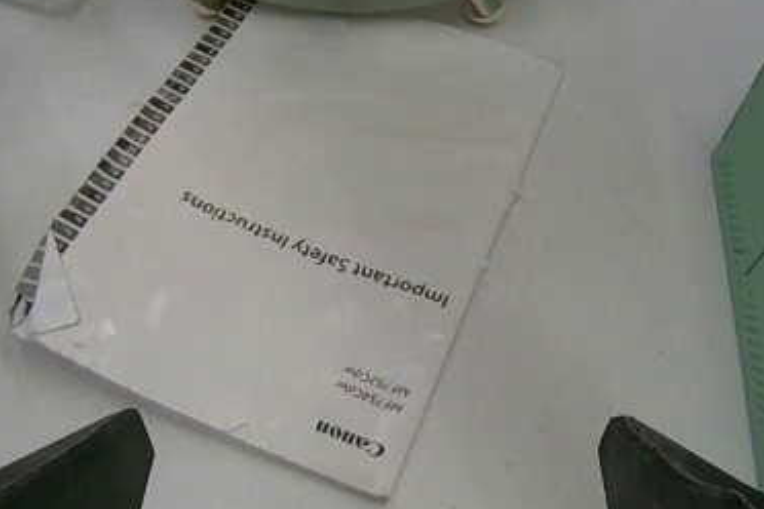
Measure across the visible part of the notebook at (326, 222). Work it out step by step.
Physical size ≈ 18.2 cm
Edge pixels: (120, 135), (475, 286)
Apparent size = √((475 − 120)² + (286 − 135)²) = 386 px
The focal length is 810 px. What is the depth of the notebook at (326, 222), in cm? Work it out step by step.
Depth = focal length × physical size / apparent size = 810 × 18.2 / 386 = 38.2 cm
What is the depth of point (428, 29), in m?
0.445
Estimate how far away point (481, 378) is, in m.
0.355
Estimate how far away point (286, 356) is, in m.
0.351
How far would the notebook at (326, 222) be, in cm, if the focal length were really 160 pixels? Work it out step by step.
Depth = focal length × physical size / apparent size = 160 × 18.2 / 386 = 7.5 cm
